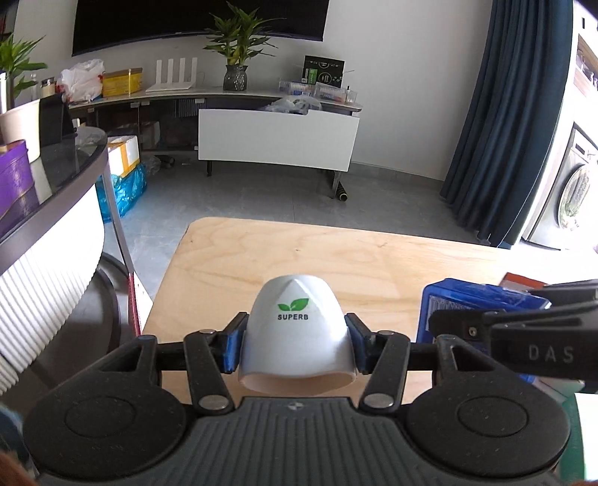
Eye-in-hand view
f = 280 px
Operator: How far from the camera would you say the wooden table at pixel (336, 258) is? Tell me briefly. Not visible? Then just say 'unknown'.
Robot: Roughly 30.2 centimetres.
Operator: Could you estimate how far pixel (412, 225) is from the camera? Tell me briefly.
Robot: Pixel (412, 225) sits about 119.5 centimetres away.
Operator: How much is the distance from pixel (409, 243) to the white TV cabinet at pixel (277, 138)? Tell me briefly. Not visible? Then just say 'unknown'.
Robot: Looks like 77.9 centimetres.
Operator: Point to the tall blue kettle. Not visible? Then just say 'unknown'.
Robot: unknown
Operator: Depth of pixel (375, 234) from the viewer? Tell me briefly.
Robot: It's 35.1 centimetres away.
